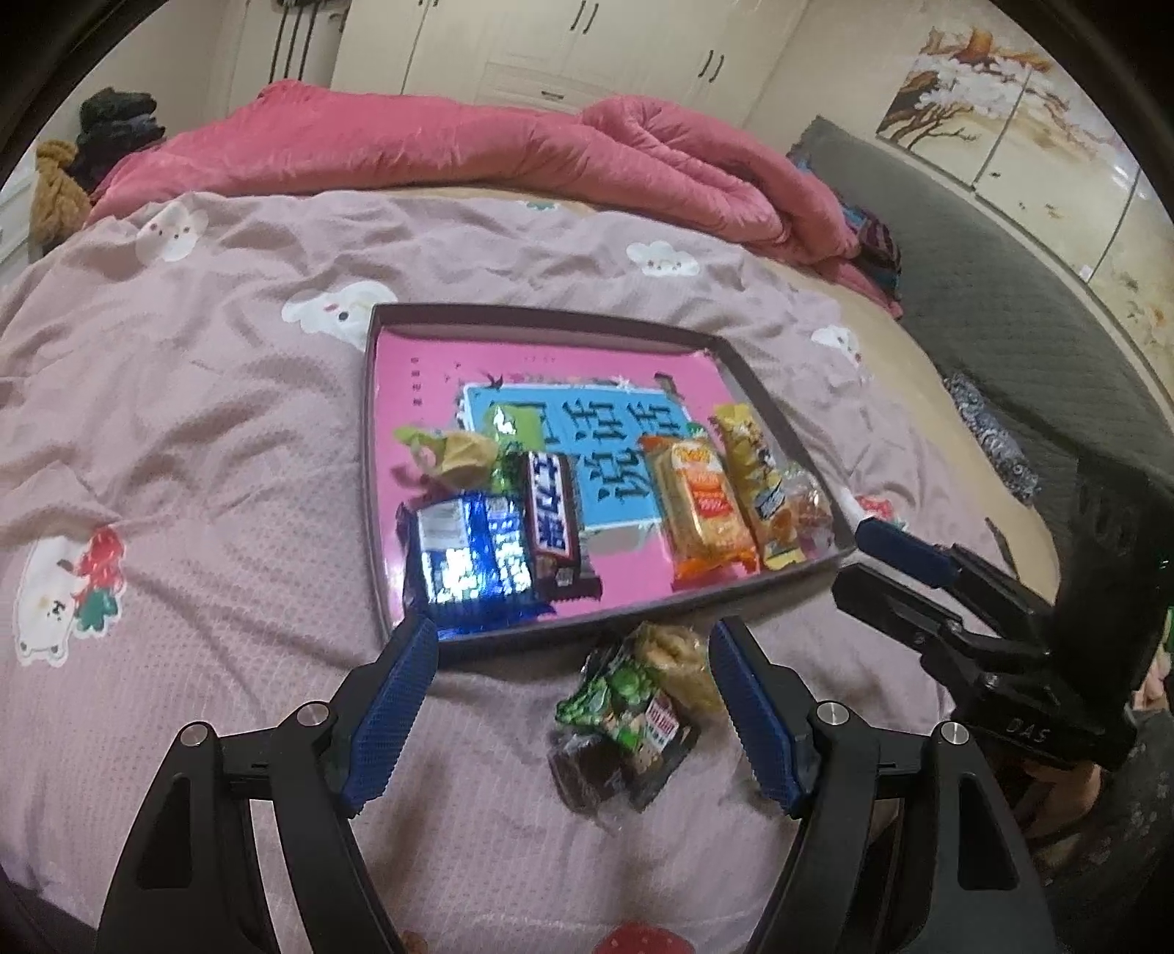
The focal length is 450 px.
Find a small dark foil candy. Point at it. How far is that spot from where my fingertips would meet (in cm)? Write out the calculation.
Where the fingertips would meet: pixel (576, 620), depth: about 13.1 cm
Small dark foil candy: pixel (564, 574), depth: about 21.5 cm
Forward = object depth - fingertip depth = 21.5 - 13.1 = 8.4 cm
Right of the fingertips: about -0.6 cm
Down from the fingertips: about 0.0 cm
Total distance = sqrt(forward^2 + right^2 + down^2) = sqrt(8.4^2 + (-0.6)^2 + 0.0^2) = 8.4 cm
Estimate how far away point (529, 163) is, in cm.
55.8
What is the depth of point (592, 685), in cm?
18.1
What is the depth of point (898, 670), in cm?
25.3
